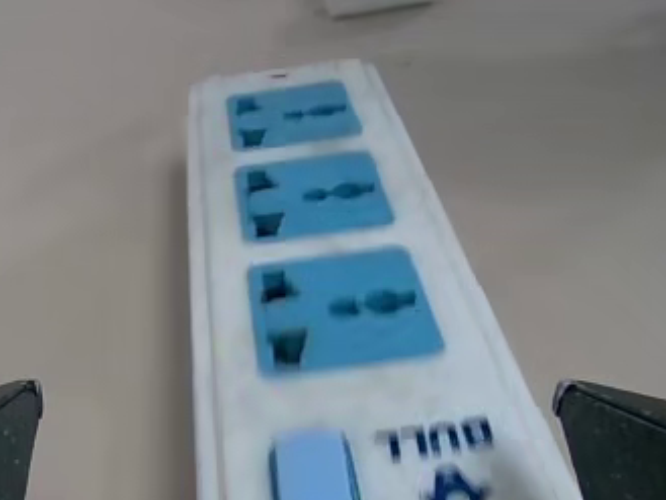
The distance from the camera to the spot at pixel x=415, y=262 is 6.4 inches.
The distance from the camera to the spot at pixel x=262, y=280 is 6.4 inches.
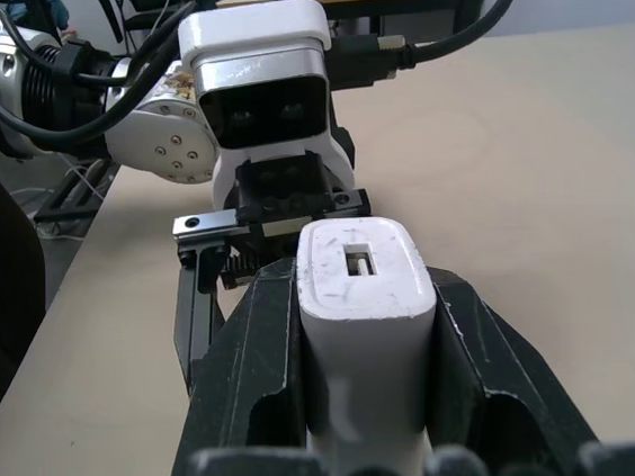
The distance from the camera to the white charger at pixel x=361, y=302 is 2.7 inches.
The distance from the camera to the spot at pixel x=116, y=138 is 9.8 inches.
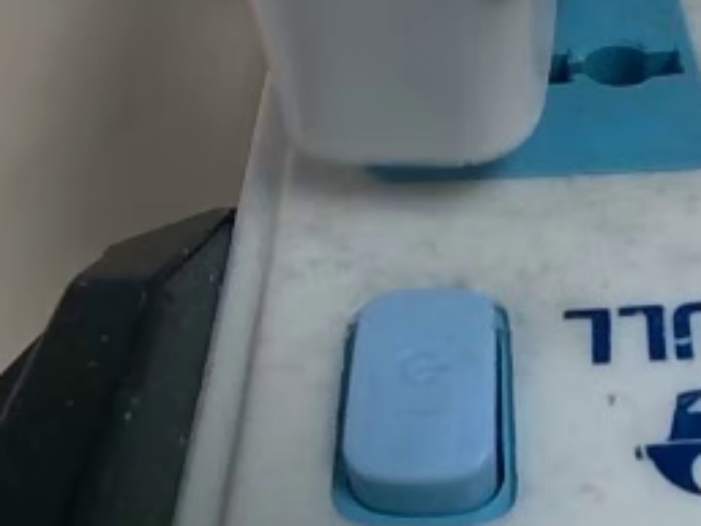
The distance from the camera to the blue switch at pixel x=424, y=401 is 3.0 inches.
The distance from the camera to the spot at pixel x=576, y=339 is 3.2 inches.
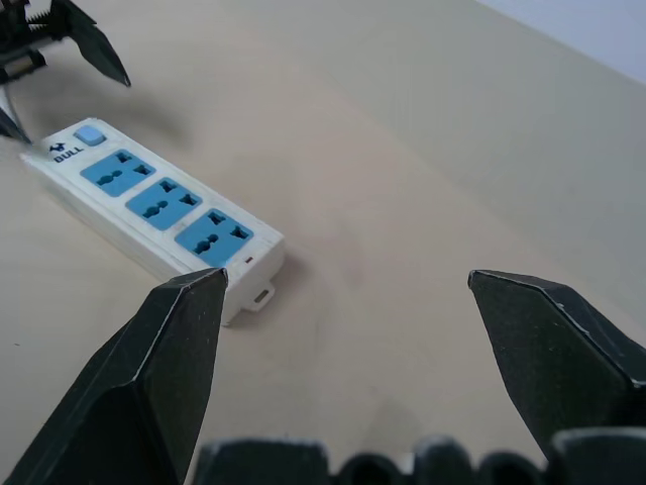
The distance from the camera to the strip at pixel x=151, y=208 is 9.6 inches.
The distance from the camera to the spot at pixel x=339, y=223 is 11.7 inches.
